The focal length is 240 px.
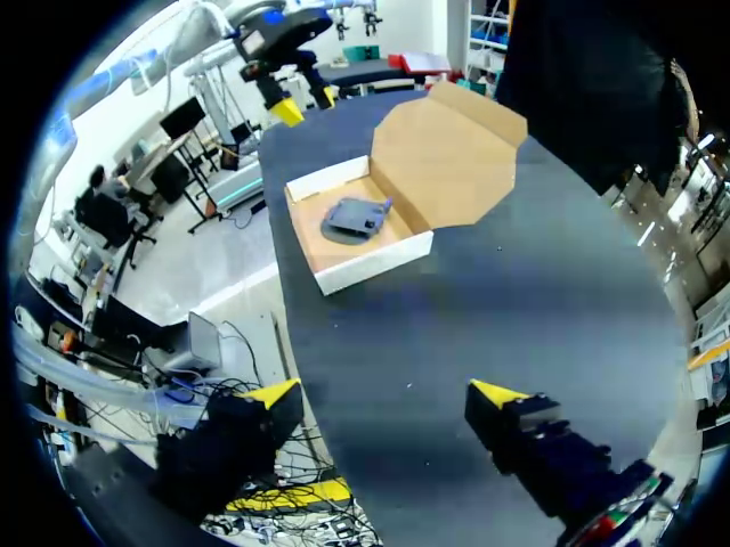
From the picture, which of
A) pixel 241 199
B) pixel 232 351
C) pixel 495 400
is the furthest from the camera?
pixel 241 199

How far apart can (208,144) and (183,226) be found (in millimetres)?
893

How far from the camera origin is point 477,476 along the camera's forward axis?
17.7 cm

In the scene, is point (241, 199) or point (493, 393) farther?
point (241, 199)

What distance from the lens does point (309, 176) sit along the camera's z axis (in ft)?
1.11

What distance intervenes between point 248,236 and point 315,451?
1349 millimetres

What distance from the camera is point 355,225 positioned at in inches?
11.98

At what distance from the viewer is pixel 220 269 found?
4.236ft

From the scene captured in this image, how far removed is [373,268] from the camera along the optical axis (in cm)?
27.8

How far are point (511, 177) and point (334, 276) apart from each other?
218 millimetres

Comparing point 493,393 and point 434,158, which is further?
point 434,158

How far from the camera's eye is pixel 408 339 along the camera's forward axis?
0.828 feet

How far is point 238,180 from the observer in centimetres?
132.9

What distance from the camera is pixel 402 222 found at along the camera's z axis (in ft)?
1.07

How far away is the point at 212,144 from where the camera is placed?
1.75 metres

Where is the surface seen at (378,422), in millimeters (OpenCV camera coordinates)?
(-4, 130, 214)

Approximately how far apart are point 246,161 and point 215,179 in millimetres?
290

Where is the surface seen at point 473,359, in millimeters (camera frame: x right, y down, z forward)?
(99, 72, 237)

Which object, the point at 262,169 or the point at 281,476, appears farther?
the point at 281,476

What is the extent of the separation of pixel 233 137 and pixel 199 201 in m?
0.83

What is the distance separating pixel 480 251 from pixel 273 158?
1.632 ft

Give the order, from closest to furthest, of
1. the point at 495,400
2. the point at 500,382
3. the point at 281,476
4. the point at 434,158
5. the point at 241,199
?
the point at 495,400, the point at 500,382, the point at 434,158, the point at 281,476, the point at 241,199

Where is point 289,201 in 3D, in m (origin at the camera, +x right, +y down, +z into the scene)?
(-0.140, -0.139, 0.325)
